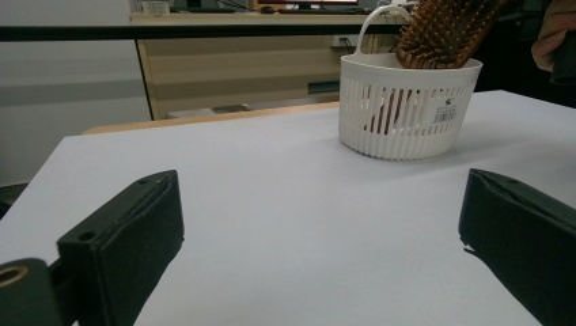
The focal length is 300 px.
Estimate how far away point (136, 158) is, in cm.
33.5
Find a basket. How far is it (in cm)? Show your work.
Location: (402, 105)
Edges: (339, 99), (463, 113)
Apparent size = √((463 − 339)² + (113 − 99)²) = 125 px
Actual size ≈ 13.7 cm
Depth = focal length × actual size ÷ apparent size = 300 × 13.7 ÷ 125 = 32.9 cm
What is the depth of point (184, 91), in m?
1.378
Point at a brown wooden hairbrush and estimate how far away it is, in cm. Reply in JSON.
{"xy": [443, 35], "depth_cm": 32.7}
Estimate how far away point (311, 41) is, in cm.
149.0
